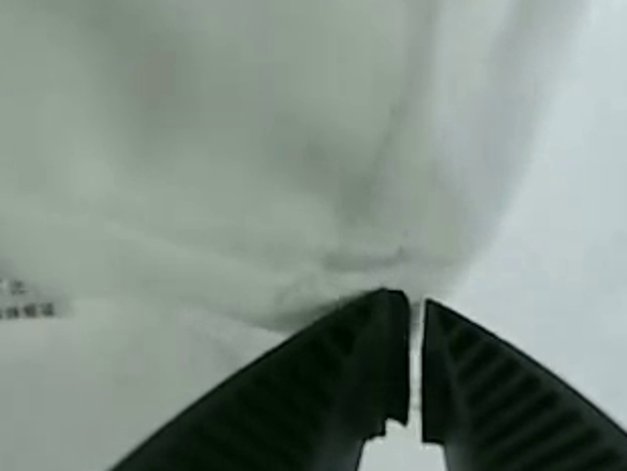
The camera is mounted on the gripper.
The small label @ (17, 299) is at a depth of 14.4 centimetres.
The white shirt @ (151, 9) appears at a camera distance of 13.0 centimetres.
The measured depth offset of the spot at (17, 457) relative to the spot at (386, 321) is 2.5 centimetres.
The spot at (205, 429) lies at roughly 10.6 centimetres from the camera.
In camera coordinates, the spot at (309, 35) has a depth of 12.9 centimetres.
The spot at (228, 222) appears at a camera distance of 13.7 centimetres.
